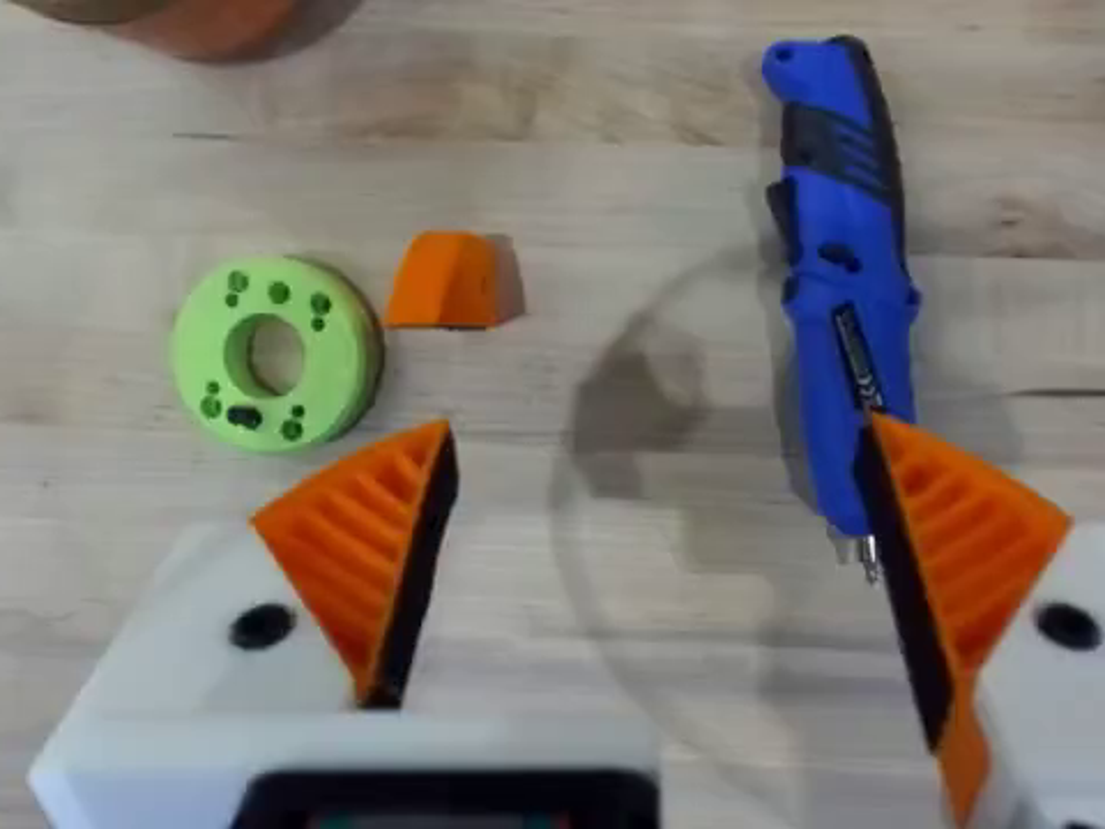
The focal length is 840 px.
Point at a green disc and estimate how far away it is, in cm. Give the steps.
Pixel: (252, 291)
Endpoints: (173, 354), (380, 354)
Apparent size = 380 - 173 = 207 px
Physical size ≈ 9.1 cm
Depth = focal length × physical size / apparent size = 840 × 9.1 / 207 = 36.9 cm
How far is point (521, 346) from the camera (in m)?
0.385
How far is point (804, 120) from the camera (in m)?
0.339
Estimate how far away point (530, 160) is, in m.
0.378
